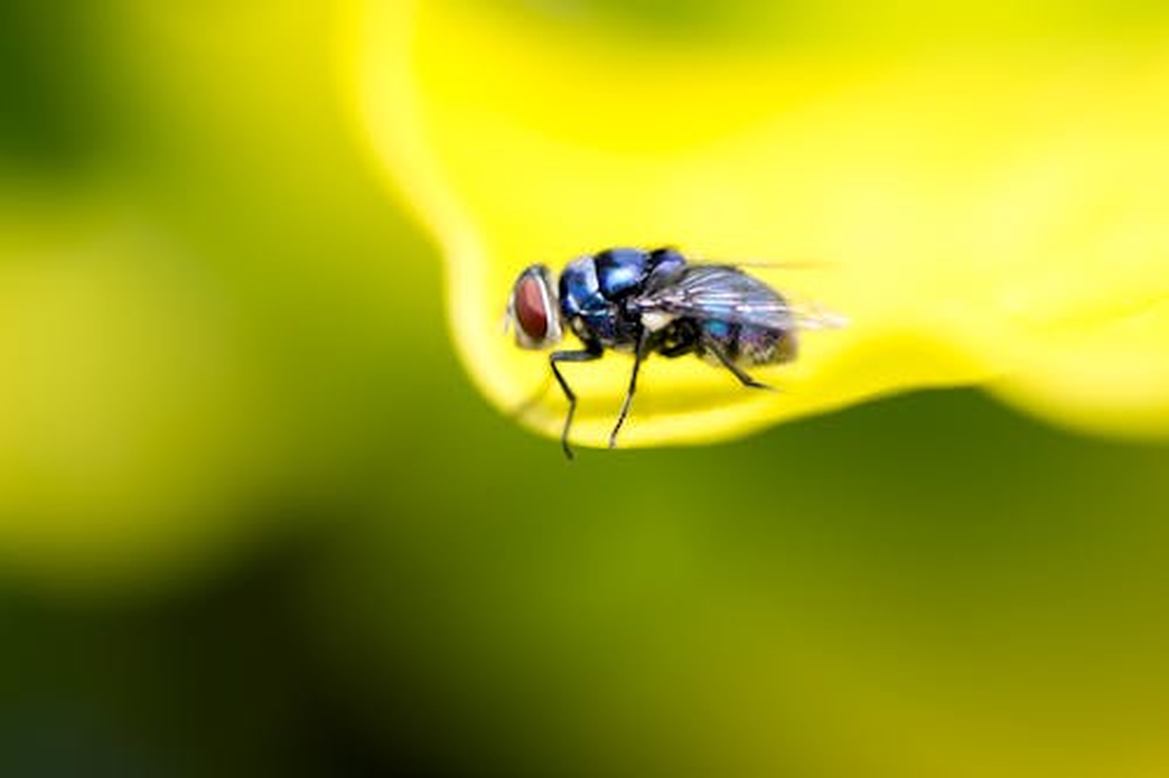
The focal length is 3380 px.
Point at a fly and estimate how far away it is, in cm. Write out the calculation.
Pixel: (655, 316)
Endpoints: (508, 311), (840, 321)
Size in pixels = √((840 - 508)² + (321 - 311)²) = 332 px
Real size ≈ 1.0 cm
Distance from the camera = focal length · real size / size in pixels = 3380 · 1.0 / 332 = 10.2 cm
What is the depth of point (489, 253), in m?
0.087
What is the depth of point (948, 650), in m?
0.099
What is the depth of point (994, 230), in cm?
9.2
